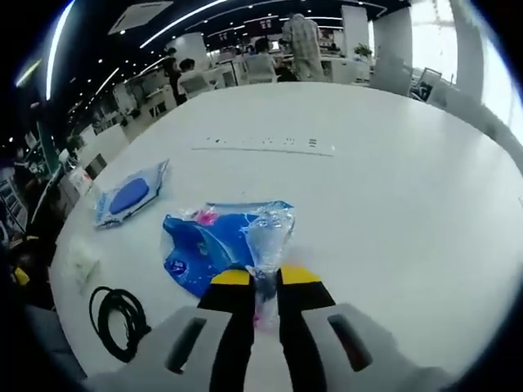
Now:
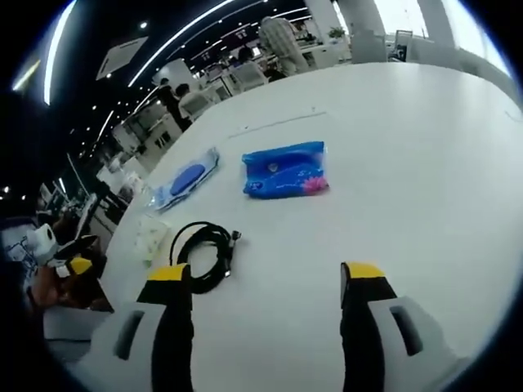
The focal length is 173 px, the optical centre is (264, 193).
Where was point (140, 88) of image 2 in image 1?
[151, 52]
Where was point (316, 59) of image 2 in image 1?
[334, 70]
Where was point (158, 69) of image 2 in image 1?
[174, 38]
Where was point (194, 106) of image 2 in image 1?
[192, 86]
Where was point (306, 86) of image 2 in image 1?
[314, 101]
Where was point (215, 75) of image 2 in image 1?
[226, 58]
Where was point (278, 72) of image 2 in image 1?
[290, 72]
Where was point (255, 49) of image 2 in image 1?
[275, 43]
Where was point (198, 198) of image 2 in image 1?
[128, 235]
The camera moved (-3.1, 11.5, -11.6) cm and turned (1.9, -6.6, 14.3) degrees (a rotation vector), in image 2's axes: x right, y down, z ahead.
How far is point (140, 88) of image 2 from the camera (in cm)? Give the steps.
Same point in image 1: (151, 52)
Lens distortion: too large to triangulate
Depth by eye ≈ 358.5 cm
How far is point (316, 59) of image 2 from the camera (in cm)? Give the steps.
Same point in image 1: (334, 70)
Lens distortion: too large to triangulate
Depth by eye ≈ 201.3 cm
